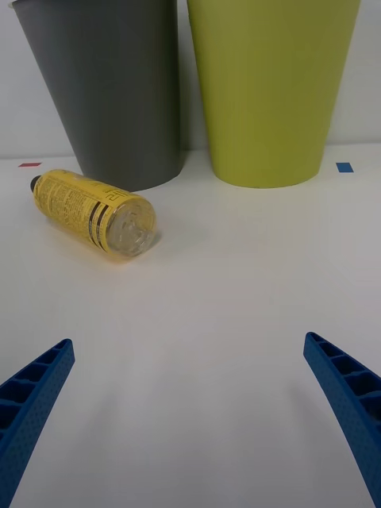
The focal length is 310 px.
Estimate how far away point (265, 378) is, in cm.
19.7
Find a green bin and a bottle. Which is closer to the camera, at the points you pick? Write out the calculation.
Green bin: pixel (269, 87), depth ≈ 33.7 cm
Bottle: pixel (91, 210), depth ≈ 29.0 cm
Compare the depths: 29.0 < 33.7
Closer: bottle
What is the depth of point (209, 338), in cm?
22.6
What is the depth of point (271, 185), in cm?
41.2
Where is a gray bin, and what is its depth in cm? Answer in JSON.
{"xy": [111, 87], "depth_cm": 36.3}
